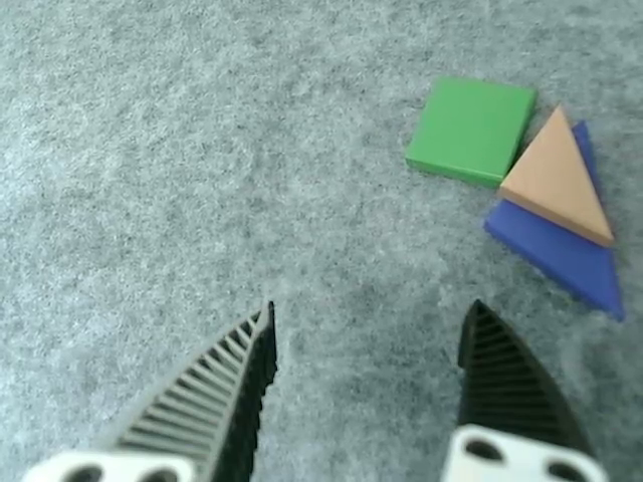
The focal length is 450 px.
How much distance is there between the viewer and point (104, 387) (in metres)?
0.181

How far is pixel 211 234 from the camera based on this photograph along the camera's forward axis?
18.9cm

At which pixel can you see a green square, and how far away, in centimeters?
(473, 132), 16.2 centimeters

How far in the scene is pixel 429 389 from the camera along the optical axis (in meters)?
0.144

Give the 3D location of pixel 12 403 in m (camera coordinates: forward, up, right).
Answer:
(0.191, -0.067, -0.130)

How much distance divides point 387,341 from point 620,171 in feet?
0.315

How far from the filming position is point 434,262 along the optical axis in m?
0.157

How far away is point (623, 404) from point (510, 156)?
0.272 feet

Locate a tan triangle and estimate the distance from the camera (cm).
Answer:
(558, 181), 14.1 cm

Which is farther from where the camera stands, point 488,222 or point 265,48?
point 265,48

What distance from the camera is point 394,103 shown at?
18.4 centimetres

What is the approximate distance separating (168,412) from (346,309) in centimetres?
8.2

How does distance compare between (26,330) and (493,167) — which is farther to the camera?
(26,330)

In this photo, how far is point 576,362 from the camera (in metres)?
0.135

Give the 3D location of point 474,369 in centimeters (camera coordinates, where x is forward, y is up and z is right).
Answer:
(9.8, -2.7, 3.3)

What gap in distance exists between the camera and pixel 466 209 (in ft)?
0.525

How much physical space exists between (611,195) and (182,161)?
0.169m

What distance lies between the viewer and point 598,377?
13.2cm

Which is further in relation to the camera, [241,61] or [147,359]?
[241,61]
